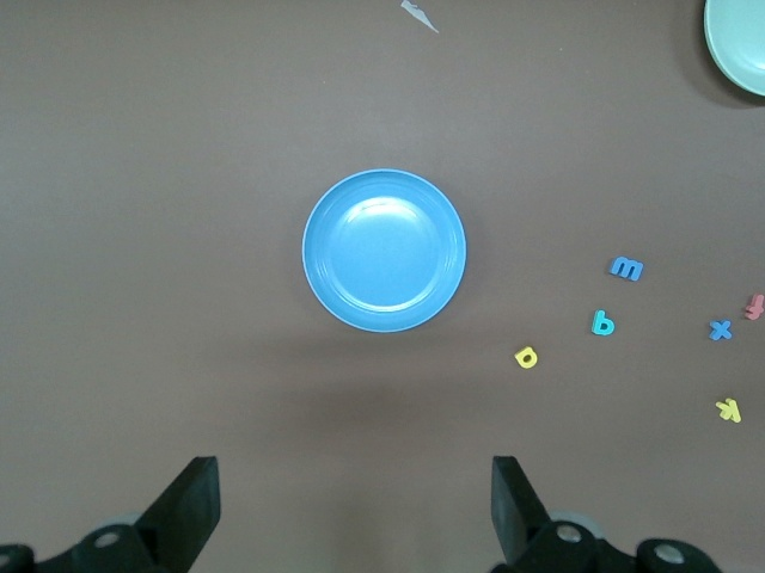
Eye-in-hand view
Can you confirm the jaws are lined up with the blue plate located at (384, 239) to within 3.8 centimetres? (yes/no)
No
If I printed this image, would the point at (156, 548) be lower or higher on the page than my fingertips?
Lower.
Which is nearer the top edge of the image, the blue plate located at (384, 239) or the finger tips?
The blue plate located at (384, 239).
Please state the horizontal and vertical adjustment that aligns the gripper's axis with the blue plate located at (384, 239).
0.7 centimetres right / 9.1 centimetres up.
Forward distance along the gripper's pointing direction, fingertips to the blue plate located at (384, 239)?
41.9 centimetres forward.
